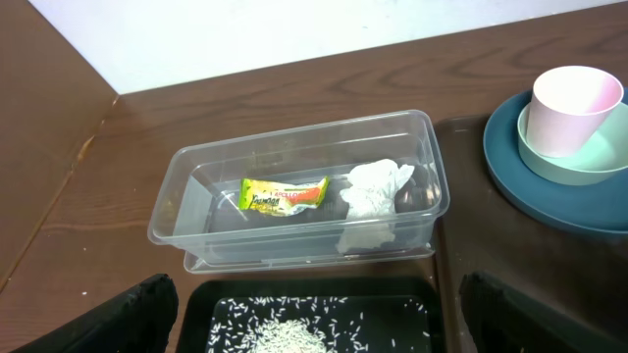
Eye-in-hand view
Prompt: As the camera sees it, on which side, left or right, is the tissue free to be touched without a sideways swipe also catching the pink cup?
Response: Left

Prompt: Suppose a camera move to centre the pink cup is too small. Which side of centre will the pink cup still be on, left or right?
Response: Right

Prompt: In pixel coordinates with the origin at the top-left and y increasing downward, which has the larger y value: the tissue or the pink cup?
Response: The tissue

